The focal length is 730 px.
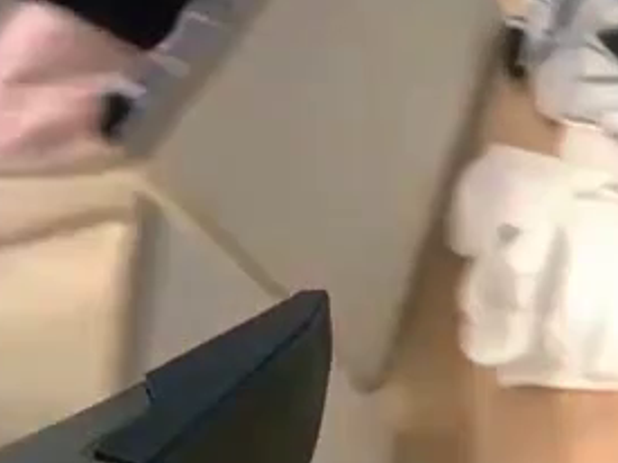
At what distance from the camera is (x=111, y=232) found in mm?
242

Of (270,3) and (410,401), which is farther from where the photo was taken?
(410,401)

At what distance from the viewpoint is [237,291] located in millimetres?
272

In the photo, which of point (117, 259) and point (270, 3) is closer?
point (117, 259)

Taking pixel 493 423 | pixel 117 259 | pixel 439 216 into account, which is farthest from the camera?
pixel 439 216

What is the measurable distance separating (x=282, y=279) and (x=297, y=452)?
20.9 centimetres

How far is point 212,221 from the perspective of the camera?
270mm

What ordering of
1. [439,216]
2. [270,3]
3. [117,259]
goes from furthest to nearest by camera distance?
[439,216] > [270,3] > [117,259]

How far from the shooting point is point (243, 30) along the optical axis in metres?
0.272

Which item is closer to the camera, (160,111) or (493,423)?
(160,111)

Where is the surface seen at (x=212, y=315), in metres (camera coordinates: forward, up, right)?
(0.247, -0.027, -0.029)

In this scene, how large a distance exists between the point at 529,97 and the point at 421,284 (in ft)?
0.496

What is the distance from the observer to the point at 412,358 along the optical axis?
39.2 centimetres

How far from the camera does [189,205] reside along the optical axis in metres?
0.259

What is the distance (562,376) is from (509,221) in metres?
0.090

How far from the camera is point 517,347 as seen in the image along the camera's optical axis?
32.5 cm

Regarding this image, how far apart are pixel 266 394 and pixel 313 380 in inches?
0.66

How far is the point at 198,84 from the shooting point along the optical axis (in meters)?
0.260

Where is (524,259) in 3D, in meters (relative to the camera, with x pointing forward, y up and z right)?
(0.352, -0.014, 0.107)

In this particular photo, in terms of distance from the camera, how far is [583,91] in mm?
414

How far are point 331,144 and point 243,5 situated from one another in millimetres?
78

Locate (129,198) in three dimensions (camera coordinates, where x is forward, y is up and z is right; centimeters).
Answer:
(23.8, 1.0, -5.2)

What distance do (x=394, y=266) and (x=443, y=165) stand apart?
0.259 feet
